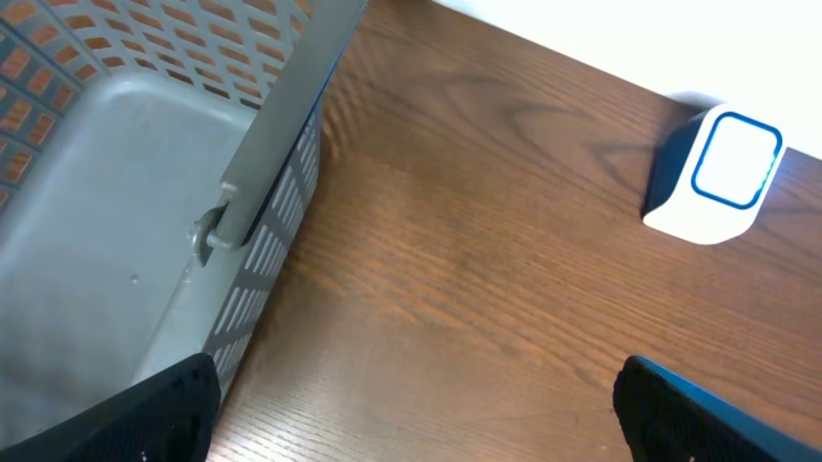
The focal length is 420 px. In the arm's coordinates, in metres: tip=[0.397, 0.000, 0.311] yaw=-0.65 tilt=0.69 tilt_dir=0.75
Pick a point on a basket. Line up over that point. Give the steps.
Basket: at (161, 108)
Where the gripper would land: (365, 338)
Offset right in the image ≈ -0.210 m
Offset up in the image ≈ 0.217 m
Image right, in the arm's axes = (cos(yaw), sin(yaw)) = (cos(-0.65), sin(-0.65)) = (0.796, -0.605)
Image up, in the arm's axes = (-sin(yaw), cos(yaw)) = (0.605, 0.796)
Move = offset right · image right + offset up · image up = -0.210 · (0.796, -0.605) + 0.217 · (0.605, 0.796) = (-0.036, 0.300) m
New position = tip + move = (0.397, 0.000) + (-0.036, 0.300) = (0.361, 0.300) m
Length of the move = √((-0.036)² + 0.300²) = 0.302 m
Lined up already (within 0.02 m)? 0.302 ≥ 0.02, so no
